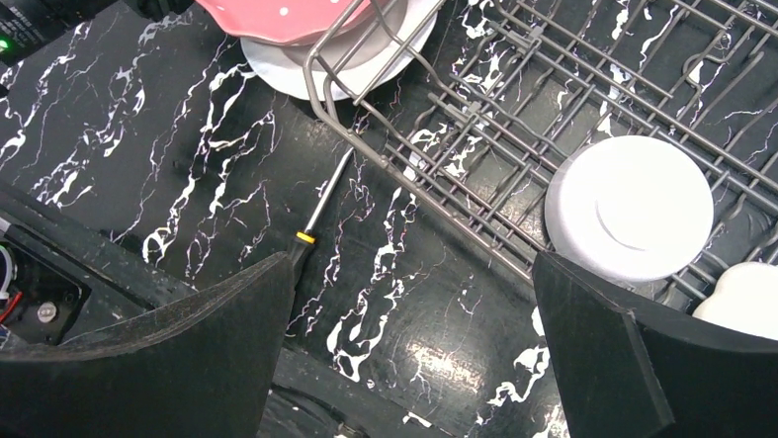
Prompt: With the upturned white bowl seen at (627,206) as the fixed target, is the cream dish seen at (772,305) moved down or up in the image?
Response: up

Prompt: Which horizontal direction, as seen in the wrist camera image, should the cream dish seen at (772,305) be moved so it's aligned with the gripper?
Response: left

Prompt: Which horizontal direction does the cream dish seen at (772,305) take toward the upturned white bowl seen at (627,206) in this image, right or left?
Response: left

